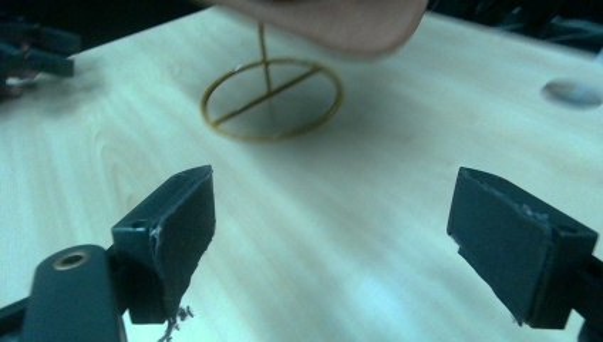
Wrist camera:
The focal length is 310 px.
the spot at (86,322) depth estimate - 4.7 centimeters
depth to the spot at (556,151) - 25.0 centimeters
estimated depth of the spot at (19,137) - 32.7 centimeters
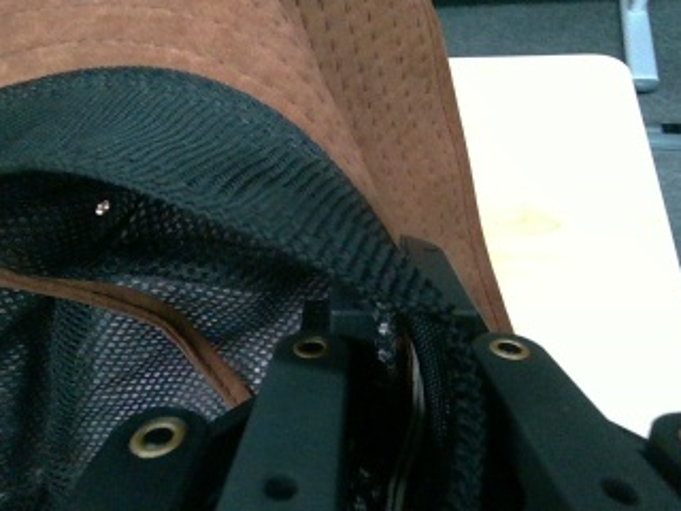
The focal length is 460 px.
the spot at (128,443) depth estimate - 5.9 centimeters
depth to the spot at (588,256) - 27.4 centimeters
estimated depth of the spot at (673,101) - 115.4 centimeters
